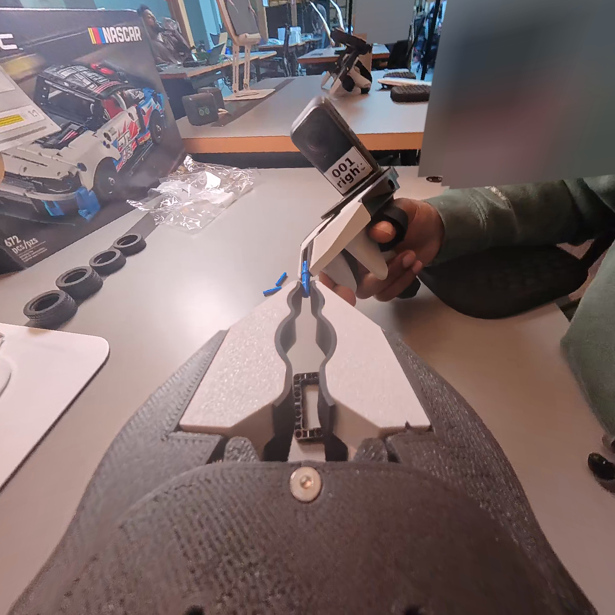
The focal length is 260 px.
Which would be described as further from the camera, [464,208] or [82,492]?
[464,208]

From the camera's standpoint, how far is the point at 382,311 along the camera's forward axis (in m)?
0.29

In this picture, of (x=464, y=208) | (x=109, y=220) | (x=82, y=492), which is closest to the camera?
(x=82, y=492)

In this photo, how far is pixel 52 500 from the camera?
187 millimetres

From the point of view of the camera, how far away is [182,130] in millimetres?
661

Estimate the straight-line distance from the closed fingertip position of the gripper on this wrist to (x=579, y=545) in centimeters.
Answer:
22.7

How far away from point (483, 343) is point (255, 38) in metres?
1.26

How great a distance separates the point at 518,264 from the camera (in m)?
0.30

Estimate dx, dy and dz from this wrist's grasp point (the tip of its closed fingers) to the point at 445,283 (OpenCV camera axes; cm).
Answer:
(15.7, -1.3, 14.1)

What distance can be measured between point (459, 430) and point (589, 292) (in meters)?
0.27

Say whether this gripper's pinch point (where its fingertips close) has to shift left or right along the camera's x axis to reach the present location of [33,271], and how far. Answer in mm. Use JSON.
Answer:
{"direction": "left", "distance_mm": 412}

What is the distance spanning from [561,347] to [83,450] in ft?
1.41

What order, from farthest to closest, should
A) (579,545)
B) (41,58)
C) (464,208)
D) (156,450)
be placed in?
1. (41,58)
2. (464,208)
3. (579,545)
4. (156,450)

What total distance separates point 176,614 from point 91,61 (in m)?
0.64

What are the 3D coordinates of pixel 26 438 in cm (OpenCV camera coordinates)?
(-23.4, 10.9, 21.5)

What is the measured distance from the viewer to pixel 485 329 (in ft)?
0.88

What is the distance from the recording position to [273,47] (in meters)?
4.44

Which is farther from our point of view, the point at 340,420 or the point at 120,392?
the point at 120,392

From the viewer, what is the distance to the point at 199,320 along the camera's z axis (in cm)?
29.9

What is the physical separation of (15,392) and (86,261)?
0.22m

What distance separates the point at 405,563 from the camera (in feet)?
0.13

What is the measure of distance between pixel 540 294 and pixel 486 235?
85 millimetres

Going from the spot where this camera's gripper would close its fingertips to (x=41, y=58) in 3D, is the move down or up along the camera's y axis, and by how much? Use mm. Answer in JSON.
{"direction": "up", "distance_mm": 321}

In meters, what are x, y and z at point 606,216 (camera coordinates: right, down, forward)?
(0.323, -0.099, 0.278)

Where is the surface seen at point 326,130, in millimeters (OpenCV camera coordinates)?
(17, -159, 233)

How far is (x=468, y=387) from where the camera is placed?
22.6 centimetres

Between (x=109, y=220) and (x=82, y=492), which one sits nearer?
(x=82, y=492)
